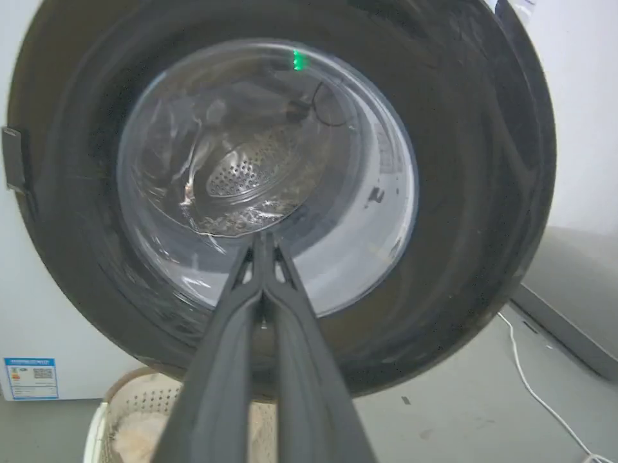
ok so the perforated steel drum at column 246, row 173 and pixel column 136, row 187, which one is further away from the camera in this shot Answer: perforated steel drum at column 246, row 173
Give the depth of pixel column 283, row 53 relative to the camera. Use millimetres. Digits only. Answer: 334
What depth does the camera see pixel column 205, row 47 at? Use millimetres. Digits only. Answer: 309
